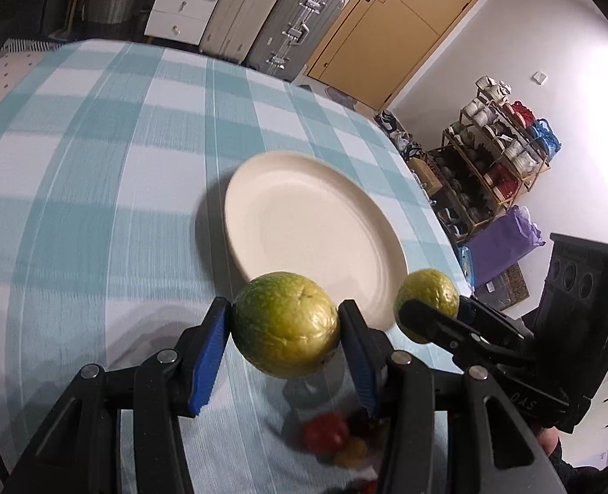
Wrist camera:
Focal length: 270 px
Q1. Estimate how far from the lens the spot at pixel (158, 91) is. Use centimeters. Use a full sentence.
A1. From the lens, the spot at pixel (158, 91) is about 25.5cm away.

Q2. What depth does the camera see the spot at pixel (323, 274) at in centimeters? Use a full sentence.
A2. Seen from the camera, the spot at pixel (323, 274) lies at a depth of 24.0cm.

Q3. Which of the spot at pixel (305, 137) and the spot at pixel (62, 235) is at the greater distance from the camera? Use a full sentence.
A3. Between the spot at pixel (305, 137) and the spot at pixel (62, 235), the greater distance from the camera belongs to the spot at pixel (305, 137).

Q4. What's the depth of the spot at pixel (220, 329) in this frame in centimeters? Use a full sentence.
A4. The z-distance from the camera to the spot at pixel (220, 329) is 10.3cm.

